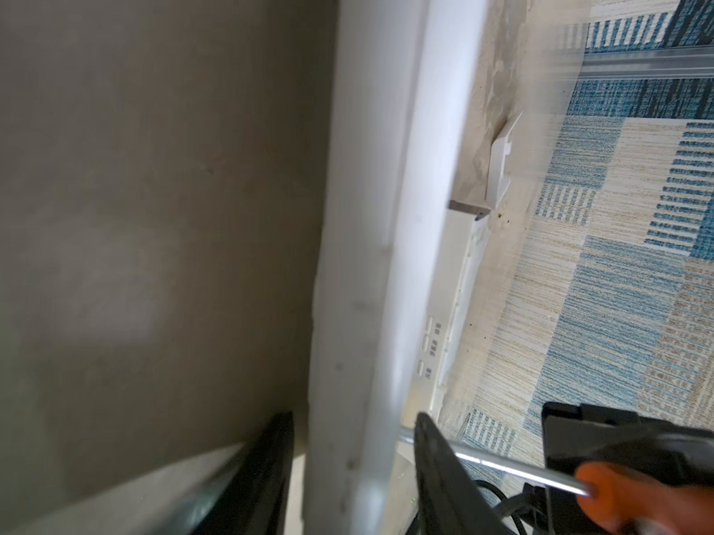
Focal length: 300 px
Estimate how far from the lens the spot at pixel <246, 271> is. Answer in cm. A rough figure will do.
7 cm from the camera.

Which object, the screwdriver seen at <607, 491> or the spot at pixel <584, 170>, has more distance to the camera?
The spot at pixel <584, 170> is further away.

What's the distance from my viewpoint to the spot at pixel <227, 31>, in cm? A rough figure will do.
Somewhere near 5 cm.

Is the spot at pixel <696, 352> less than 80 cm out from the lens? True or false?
true

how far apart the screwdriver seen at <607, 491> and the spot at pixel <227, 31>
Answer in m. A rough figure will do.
Straight line: 0.18 m.

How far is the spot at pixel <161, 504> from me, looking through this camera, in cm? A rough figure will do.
About 7 cm from the camera.

